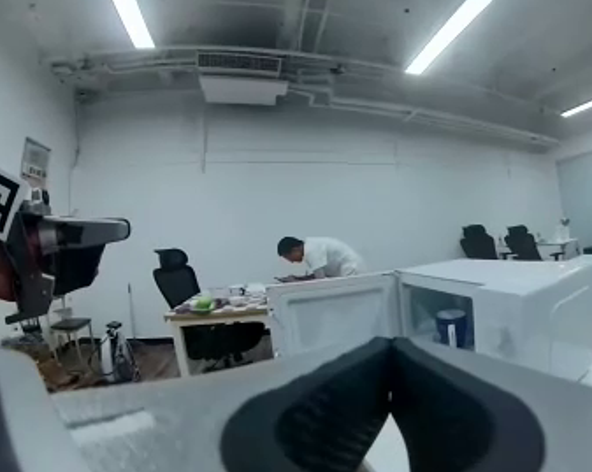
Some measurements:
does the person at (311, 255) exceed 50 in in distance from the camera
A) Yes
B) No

A

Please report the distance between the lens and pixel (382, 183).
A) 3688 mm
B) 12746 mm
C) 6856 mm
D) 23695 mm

A

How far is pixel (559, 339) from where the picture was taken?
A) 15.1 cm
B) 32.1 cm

B

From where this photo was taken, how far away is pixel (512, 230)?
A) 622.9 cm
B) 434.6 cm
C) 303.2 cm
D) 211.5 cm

C

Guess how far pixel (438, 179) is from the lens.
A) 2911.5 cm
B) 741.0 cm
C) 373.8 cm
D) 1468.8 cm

C

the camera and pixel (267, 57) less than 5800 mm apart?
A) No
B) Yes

B

